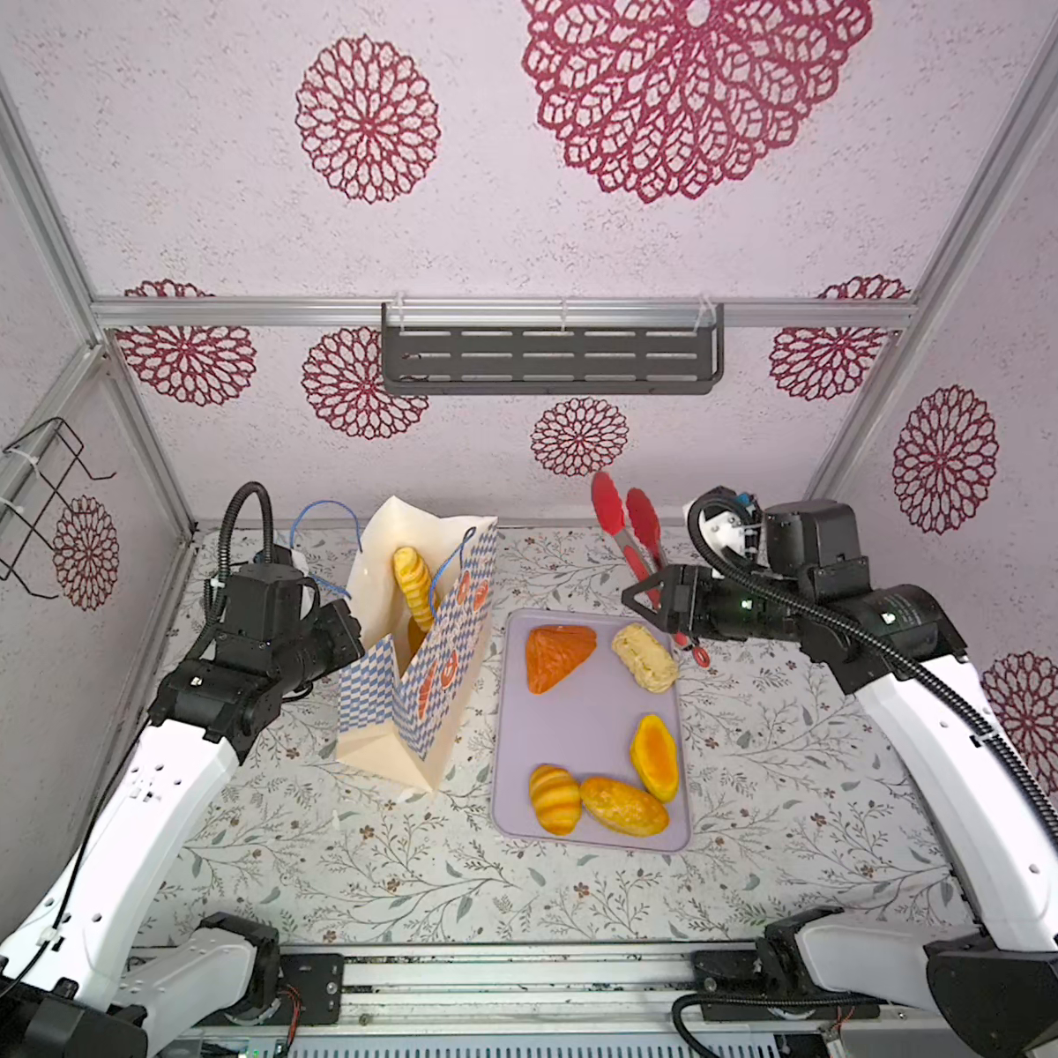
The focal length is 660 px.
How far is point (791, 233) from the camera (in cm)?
88.6
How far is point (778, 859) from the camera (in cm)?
85.3
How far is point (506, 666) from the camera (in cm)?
102.9
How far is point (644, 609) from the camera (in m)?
0.66
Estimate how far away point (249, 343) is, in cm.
100.2
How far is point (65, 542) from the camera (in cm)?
92.2
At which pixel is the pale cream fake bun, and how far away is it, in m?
(655, 671), 0.982 m
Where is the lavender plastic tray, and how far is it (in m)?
(600, 696), 1.001 m
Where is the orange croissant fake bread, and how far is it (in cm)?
(551, 660), 99.8 cm
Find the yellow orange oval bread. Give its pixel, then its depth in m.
(653, 747), 0.912 m
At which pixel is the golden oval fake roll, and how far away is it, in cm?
(621, 808), 84.3 cm
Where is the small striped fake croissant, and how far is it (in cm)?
(555, 795), 87.2 cm
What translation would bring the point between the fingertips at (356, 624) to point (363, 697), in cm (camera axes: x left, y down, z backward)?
-0.6, 8.9, -1.5
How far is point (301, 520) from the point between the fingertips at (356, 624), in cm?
13.7
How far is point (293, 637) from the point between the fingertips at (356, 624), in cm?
18.7
